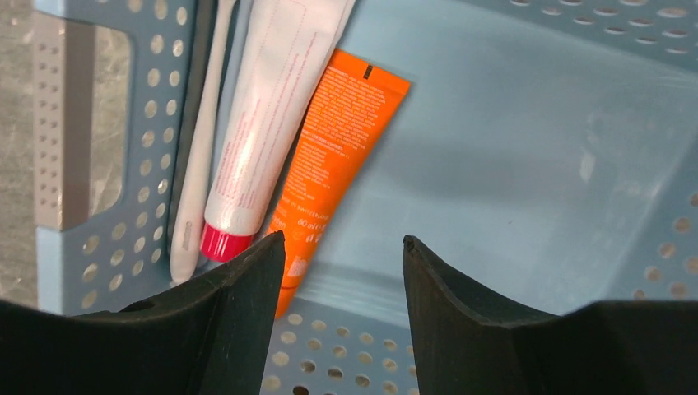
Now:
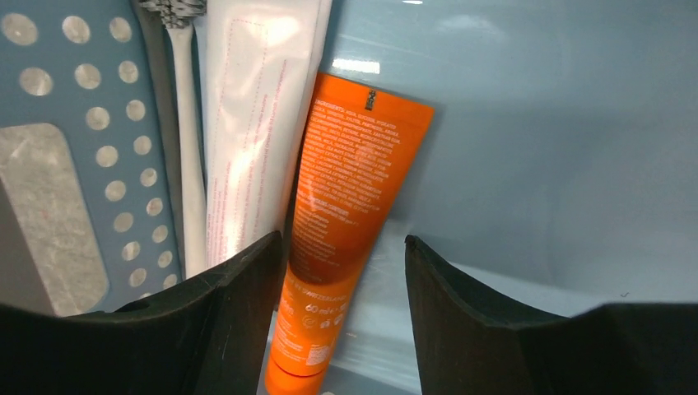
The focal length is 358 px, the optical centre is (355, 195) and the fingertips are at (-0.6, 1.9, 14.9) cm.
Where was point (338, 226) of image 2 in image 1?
[333, 157]
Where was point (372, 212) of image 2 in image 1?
[360, 149]
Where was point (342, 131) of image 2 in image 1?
[344, 90]
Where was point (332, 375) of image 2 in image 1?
[298, 304]
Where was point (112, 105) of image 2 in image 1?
[166, 38]
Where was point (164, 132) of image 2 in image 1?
[191, 73]
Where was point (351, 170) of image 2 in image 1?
[347, 119]
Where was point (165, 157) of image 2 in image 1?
[187, 94]
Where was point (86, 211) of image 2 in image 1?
[129, 119]
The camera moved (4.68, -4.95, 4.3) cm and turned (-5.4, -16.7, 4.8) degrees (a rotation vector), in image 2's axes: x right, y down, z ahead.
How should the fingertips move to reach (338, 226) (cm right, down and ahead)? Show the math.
In image 1: (333, 157)
Lens distortion: small
Without the rotation = (333, 157) rotated by (5.4, 16.7, -4.8) degrees = (435, 118)
Parallax in y = 118 - 226 = -108 px
Pixels from centre = 118 - 195 = -77 px
Depth = (focal length * move down - pixels from centre * move ahead) / parallax = (358 * (-4.95) - (-77) * 4.3) / (-108) = (-1772.1 - (-331.1)) / (-108) = -1441 / (-108) = 13.3 cm
Right of the camera = (x - centre x) * depth / focal length = (338 - 355) * 13.3 / 358 = -0.6 cm
Down from the camera = (y - centre y) * depth / focal length = (226 - 195) * 13.3 / 358 = 1.2 cm
Offset = (right, down, depth) - fingertips = (-0.6, 1.2, 13.3) - (-0.6, 1.9, 14.9) = (0.0, -0.7, -1.6) cm
If I closed now, would that point be between the fingertips? maybe
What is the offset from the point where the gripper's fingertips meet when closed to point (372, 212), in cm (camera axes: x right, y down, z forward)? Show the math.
In image 1: (360, 149)
Lens distortion: small
Without the rotation = (360, 149) rotated by (5.4, 16.7, -4.8) degrees = (463, 106)
Parallax in y = 106 - 212 = -106 px
Pixels from centre = 106 - 195 = -89 px
Depth = (focal length * move down - pixels from centre * move ahead) / parallax = (358 * (-4.95) - (-89) * 4.3) / (-106) = (-1772.1 - (-382.7)) / (-106) = -1389.4 / (-106) = 13.1 cm
Right of the camera = (x - centre x) * depth / focal length = (372 - 355) * 13.1 / 358 = 0.6 cm
Down from the camera = (y - centre y) * depth / focal length = (212 - 195) * 13.1 / 358 = 0.6 cm
Offset = (right, down, depth) - fingertips = (0.6, 0.6, 13.1) - (-0.6, 1.9, 14.9) = (1.2, -1.3, -1.8) cm
If I closed now, would that point be between the fingertips? no
